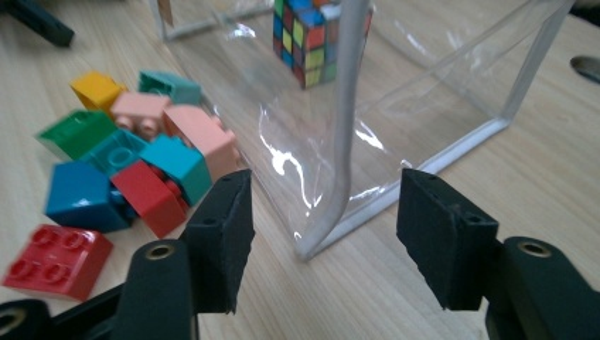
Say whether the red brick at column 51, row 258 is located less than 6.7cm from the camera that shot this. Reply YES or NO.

NO

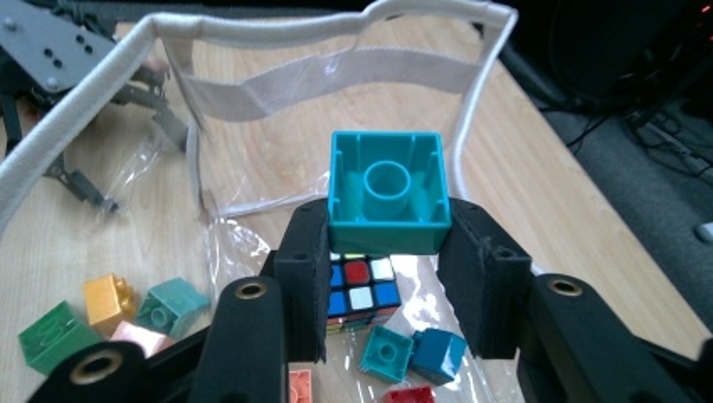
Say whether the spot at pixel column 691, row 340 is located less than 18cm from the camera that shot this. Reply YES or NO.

NO

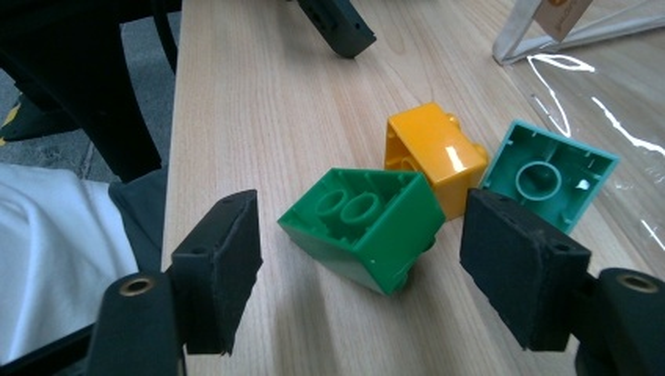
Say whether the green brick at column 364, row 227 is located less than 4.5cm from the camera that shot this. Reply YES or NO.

NO

